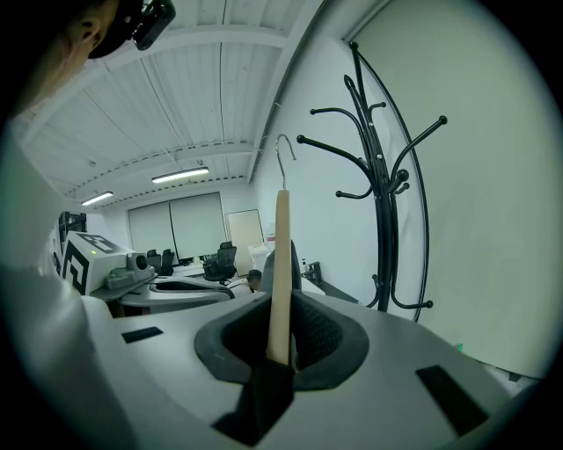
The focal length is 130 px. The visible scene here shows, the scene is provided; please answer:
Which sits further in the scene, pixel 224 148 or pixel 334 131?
pixel 224 148

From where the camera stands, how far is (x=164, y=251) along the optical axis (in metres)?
3.22

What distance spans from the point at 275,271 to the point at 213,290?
0.07 meters

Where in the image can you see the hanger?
(282, 263)

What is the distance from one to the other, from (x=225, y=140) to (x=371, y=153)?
254.7cm

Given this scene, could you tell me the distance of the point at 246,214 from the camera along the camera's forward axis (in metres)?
3.54

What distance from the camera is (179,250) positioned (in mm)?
3443

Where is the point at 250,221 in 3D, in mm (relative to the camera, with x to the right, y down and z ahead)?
(-890, -86, 3547)

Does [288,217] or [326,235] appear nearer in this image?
[288,217]

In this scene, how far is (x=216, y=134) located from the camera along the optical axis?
71.43 inches

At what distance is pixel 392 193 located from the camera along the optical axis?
27.0cm

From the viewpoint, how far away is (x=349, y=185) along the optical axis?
0.71 m

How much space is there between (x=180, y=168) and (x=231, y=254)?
221.8cm

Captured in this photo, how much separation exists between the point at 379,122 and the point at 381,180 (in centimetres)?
43.5

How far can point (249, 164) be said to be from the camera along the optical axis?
3.13 metres

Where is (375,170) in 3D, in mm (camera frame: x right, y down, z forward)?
(232, -137, 282)

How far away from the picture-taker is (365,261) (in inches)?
26.55

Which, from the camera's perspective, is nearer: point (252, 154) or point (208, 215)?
point (252, 154)
